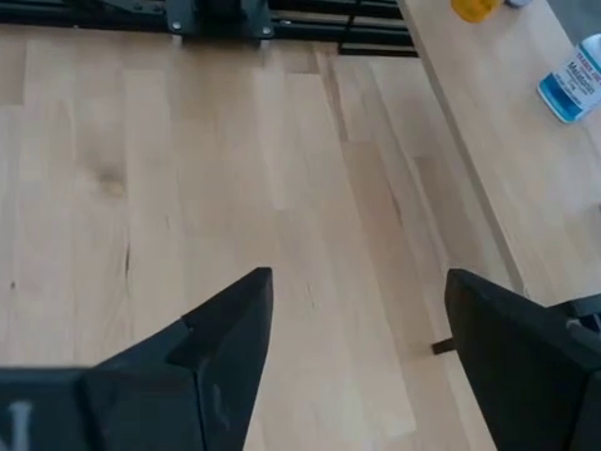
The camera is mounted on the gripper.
Operator: How far into the scene is the point at x=334, y=104, counting from the camera? No need to be exact. Tell me briefly.
Robot: Estimated at 51 cm.
Operator: How far into the scene is the point at x=585, y=162, counting from the camera? No need to be exact. Tell me briefly.
Robot: Estimated at 35 cm.
Operator: How far into the scene is the point at x=539, y=424, counting from the camera? No need to be exact. Tell me briefly.
Robot: Estimated at 7 cm.
